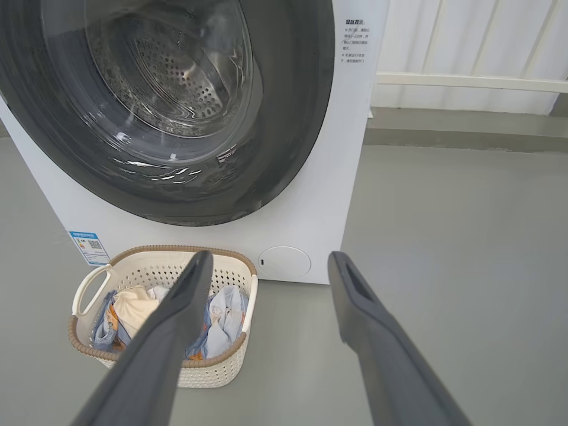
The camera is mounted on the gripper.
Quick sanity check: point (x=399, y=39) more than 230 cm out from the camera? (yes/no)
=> no
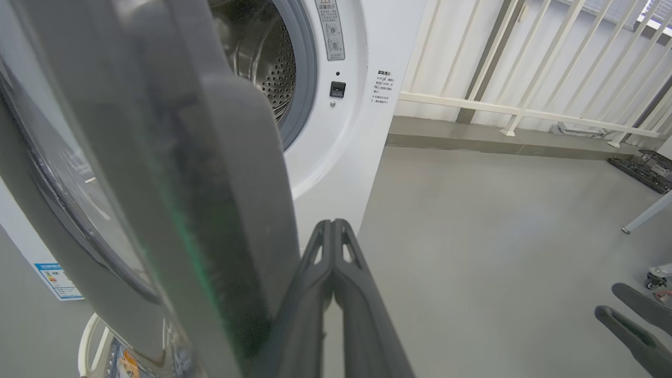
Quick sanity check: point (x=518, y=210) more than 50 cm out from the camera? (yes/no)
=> yes
